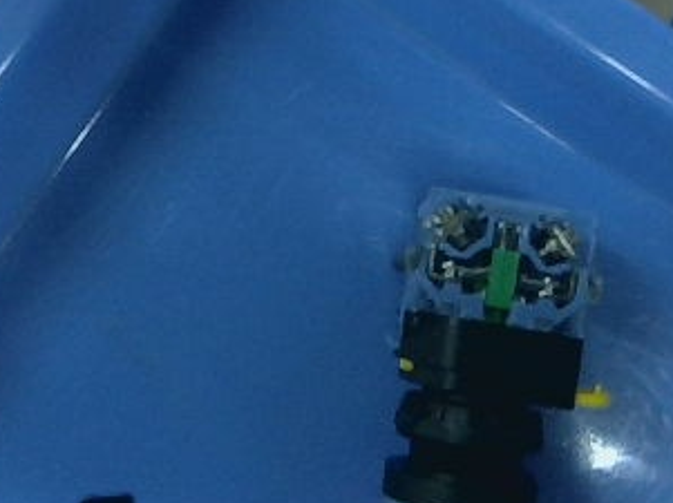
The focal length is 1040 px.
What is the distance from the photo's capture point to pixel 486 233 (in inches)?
7.35

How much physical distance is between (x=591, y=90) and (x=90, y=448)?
4.83 inches

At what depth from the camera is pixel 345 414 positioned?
0.708 ft

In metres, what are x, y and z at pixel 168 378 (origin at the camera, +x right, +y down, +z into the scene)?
(-0.034, 0.026, 0.215)

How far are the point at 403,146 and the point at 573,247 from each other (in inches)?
1.73

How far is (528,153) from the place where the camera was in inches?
8.44

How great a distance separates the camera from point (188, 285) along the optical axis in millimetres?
213

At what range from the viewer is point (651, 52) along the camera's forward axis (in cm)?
18.8

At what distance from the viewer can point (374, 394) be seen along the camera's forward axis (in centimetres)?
21.5

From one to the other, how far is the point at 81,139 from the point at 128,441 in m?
0.06

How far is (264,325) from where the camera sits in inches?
8.43

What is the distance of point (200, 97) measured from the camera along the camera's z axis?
8.33 inches

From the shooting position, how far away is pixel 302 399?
21.5cm

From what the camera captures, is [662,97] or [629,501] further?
[629,501]

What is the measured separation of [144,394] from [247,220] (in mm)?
41

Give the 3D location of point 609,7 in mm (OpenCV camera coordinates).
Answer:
(50, -45, 187)

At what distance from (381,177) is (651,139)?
54 mm

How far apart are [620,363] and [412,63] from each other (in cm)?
7.5

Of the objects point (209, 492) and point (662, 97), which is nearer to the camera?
point (662, 97)

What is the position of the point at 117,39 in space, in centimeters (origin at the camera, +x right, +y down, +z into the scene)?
(-4.4, -4.2, 20.5)

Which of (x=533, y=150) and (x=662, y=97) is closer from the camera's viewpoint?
(x=662, y=97)
